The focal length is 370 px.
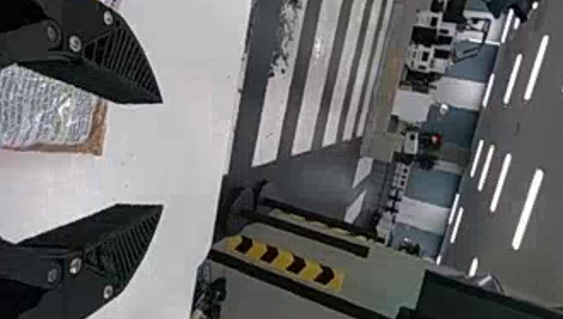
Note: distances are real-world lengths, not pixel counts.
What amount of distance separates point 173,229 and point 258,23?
5.991ft

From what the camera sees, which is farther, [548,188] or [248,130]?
[548,188]

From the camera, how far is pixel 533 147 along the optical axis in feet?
20.134

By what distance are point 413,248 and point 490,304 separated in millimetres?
9721

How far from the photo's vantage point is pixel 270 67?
2418 millimetres

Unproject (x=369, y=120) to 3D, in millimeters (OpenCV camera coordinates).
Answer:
(1532, -693, 6500)

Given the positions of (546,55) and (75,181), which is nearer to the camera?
(75,181)

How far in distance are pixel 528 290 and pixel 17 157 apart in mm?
5775

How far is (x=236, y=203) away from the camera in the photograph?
7.894ft

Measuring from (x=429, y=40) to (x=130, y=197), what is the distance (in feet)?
30.001

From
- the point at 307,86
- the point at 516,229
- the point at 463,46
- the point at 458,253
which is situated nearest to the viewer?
the point at 307,86

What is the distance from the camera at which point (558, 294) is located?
3.857 m

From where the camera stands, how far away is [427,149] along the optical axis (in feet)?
45.057

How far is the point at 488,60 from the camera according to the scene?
12.996 metres

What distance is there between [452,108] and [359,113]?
9503mm

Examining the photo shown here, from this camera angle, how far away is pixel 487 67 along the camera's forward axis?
42.702 feet

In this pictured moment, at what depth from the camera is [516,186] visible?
256.79 inches

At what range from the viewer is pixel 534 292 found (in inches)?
175.71

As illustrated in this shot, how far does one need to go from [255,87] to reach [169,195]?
1.855 m

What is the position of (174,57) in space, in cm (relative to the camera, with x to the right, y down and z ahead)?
(-12.9, -12.4, 44.3)

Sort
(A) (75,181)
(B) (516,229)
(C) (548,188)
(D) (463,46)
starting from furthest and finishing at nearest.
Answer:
1. (D) (463,46)
2. (B) (516,229)
3. (C) (548,188)
4. (A) (75,181)

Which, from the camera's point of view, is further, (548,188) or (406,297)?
(548,188)

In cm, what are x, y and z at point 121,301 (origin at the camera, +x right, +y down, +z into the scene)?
(-20.2, 17.9, 46.8)
